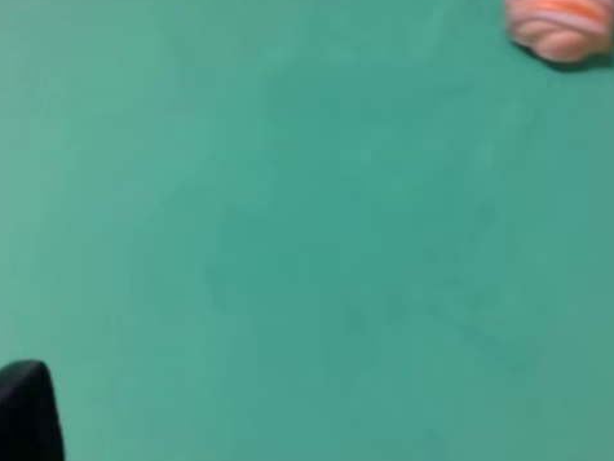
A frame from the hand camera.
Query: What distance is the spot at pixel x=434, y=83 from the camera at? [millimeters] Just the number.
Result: 433
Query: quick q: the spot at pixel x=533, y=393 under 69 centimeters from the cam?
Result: yes
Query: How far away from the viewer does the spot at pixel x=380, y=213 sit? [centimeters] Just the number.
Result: 39.5
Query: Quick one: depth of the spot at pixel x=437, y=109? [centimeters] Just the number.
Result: 42.4
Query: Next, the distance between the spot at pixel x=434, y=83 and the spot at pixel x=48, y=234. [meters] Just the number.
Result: 0.220
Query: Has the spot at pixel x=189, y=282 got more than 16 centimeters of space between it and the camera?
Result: yes
